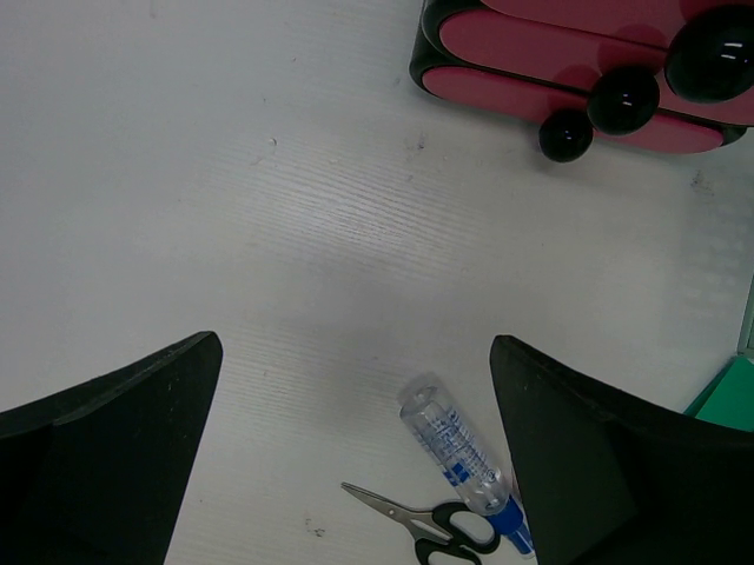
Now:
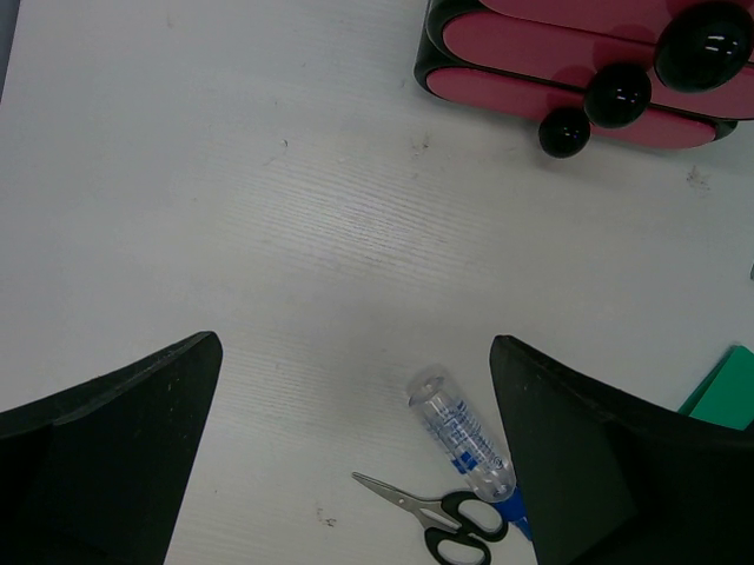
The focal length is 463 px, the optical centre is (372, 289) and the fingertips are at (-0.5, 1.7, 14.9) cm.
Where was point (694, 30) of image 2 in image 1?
[709, 36]
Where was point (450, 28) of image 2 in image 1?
[447, 26]
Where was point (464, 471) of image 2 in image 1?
[456, 483]
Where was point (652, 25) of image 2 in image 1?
[662, 27]
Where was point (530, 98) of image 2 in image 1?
[530, 99]
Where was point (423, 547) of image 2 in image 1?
[413, 559]
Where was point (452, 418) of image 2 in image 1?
[445, 429]
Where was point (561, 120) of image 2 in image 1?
[562, 123]
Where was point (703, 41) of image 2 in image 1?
[719, 49]
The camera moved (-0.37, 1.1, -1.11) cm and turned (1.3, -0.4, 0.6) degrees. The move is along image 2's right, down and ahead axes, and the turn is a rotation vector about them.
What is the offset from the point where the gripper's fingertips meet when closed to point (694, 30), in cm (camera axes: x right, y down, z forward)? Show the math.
Match in image 1: (709, 36)
Lens distortion: small
Corrected for the turn = (709, 36) rotated by (-1.3, 0.4, -0.6) degrees = (707, 45)
Disparity in y = 45 - 30 = 15 px
Pixels from centre = 45 - 289 = -244 px
Depth = (focal length * move down - pixels from centre * move ahead) / disparity = (463 * 1.1 - (-244) * (-1.11)) / 15 = (509.3 - 270.84) / 15 = 238.46 / 15 = 15.9 cm
Right of the camera ≈ 11.2 cm
Down from the camera ≈ -9.1 cm
From the fingertips = (right, down, depth) - fingertips = (11.2, -9.1, 15.9) - (-0.5, 1.7, 14.9) = (11.7, -10.8, 1.0) cm
Between the fingers? no
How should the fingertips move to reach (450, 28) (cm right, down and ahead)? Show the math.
Match in image 1: (447, 26)
Lens distortion: small, but the point shifts too little to triangulate reliably
Estimated depth ≈ 21.6 cm
Right of the camera ≈ 3.7 cm
Down from the camera ≈ -12.4 cm
From the fingertips = (right, down, depth) - fingertips = (3.7, -12.4, 21.6) - (-0.5, 1.7, 14.9) = (4.2, -14.1, 6.7) cm
Between the fingers? no
